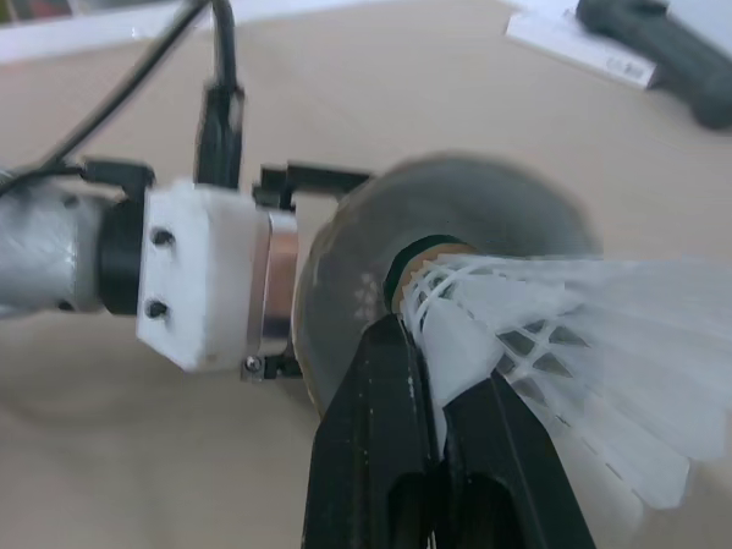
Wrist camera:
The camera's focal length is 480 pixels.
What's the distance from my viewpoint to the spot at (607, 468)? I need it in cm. 9.2 cm.
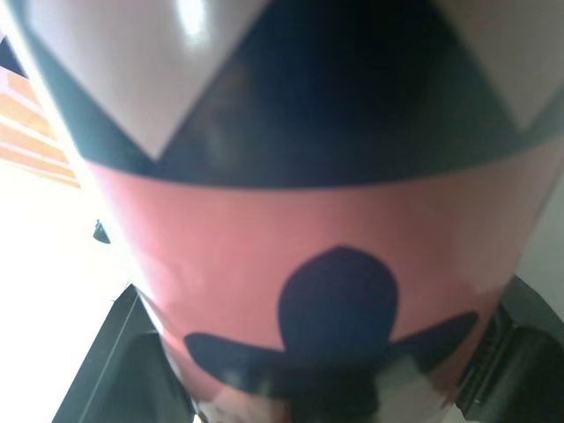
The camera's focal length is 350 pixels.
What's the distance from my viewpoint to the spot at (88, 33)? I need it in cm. 3.6 cm.
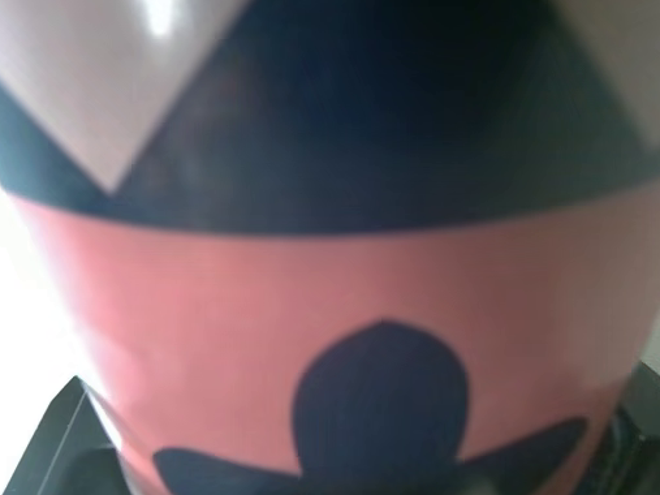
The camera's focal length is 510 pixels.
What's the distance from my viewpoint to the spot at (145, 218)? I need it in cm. 4.2 cm.
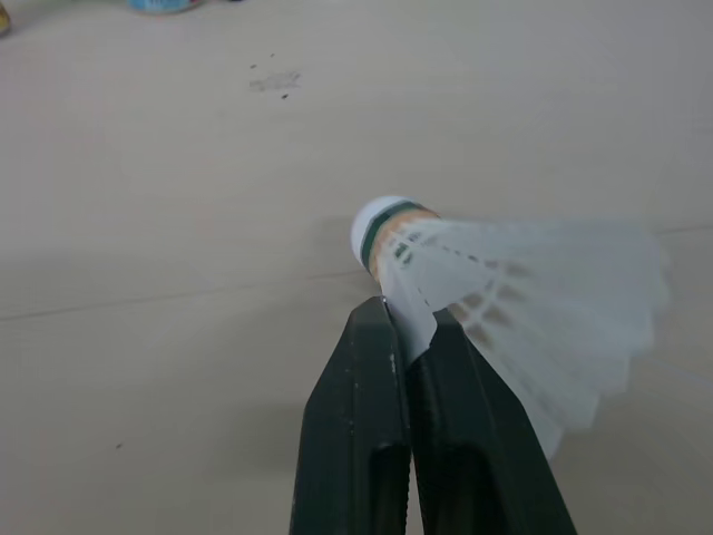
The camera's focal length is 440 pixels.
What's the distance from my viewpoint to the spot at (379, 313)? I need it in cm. 8.0 cm.
